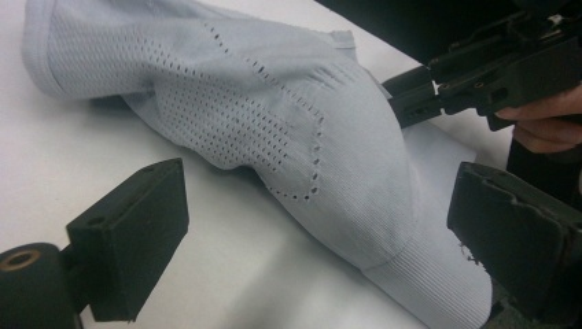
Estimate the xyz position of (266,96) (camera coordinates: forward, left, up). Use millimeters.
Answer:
(151, 12, 35)

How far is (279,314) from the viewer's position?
14.6cm

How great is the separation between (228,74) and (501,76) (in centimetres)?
16.8

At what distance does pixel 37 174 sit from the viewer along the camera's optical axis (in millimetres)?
154

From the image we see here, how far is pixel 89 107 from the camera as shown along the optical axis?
187mm

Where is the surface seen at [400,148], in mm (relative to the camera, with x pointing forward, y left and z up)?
(158, -58, 9)

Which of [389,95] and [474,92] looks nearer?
[474,92]

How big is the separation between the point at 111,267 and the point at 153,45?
12.3 cm

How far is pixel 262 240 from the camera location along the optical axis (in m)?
0.167

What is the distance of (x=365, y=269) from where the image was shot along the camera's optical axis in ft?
0.535

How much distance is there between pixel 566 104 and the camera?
182 mm

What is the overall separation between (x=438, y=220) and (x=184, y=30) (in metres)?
0.169

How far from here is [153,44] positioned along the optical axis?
0.490 feet

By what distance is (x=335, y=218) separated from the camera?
5.98 inches

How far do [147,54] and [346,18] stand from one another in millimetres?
325

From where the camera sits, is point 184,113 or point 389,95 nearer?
point 184,113

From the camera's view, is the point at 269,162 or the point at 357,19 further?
the point at 357,19

